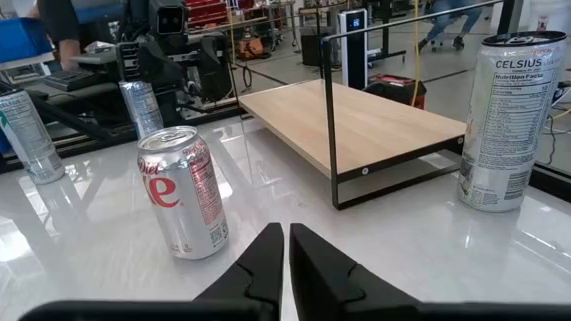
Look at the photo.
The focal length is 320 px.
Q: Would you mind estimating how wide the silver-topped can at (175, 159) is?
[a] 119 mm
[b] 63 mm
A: b
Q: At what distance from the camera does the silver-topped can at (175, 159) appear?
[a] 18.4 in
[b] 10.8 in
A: b
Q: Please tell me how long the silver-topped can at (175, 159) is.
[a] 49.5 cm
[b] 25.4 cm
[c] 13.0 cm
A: c
